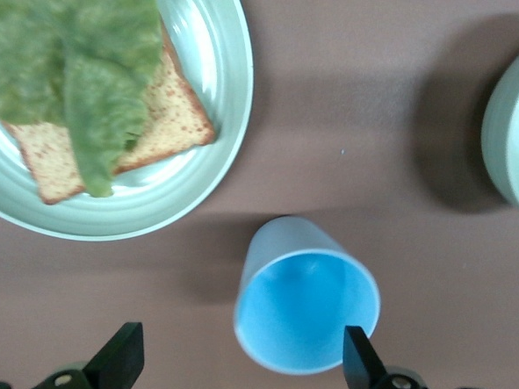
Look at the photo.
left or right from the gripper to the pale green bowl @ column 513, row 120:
right
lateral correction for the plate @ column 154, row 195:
left
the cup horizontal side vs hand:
right
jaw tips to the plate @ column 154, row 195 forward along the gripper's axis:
7.2 cm
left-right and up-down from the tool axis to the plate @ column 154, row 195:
6.5 cm left, 6.9 cm up
